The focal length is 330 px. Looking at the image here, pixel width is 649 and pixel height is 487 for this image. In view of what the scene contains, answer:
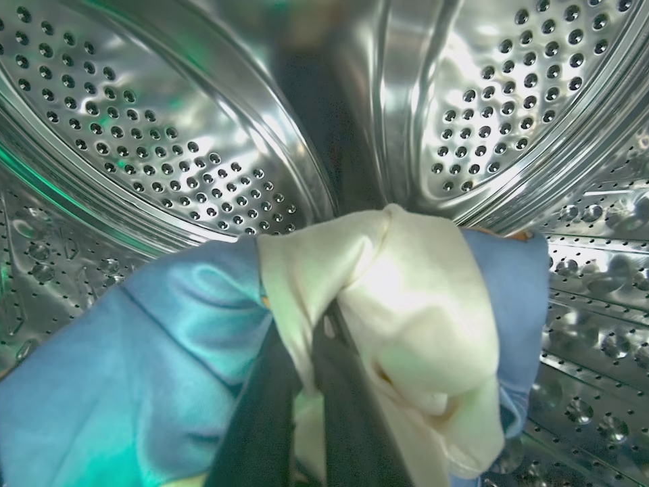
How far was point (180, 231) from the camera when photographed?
267 mm

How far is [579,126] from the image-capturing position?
21.4 cm

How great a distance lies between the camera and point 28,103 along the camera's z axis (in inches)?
7.77

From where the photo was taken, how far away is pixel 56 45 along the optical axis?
0.587ft

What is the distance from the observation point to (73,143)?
218 mm

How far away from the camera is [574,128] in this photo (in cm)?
21.6

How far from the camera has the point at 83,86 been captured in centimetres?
19.6

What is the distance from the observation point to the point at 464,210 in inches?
10.20

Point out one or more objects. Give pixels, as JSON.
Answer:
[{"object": "clothes", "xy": [155, 352]}, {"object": "steel drum", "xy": [155, 136]}]
